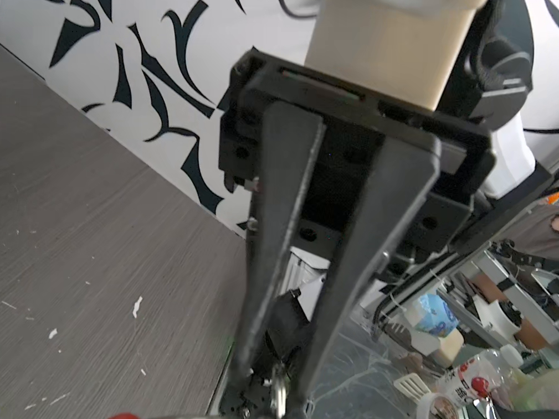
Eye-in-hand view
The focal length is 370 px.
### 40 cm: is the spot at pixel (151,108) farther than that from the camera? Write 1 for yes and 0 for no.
1

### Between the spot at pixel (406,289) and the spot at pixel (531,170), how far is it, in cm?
around 45.9 cm

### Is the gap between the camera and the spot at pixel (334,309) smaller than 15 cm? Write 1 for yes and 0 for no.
1

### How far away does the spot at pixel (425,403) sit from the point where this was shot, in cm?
around 71.5 cm

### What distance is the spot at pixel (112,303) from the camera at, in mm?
around 502 mm

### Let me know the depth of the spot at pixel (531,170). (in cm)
around 39.2 cm

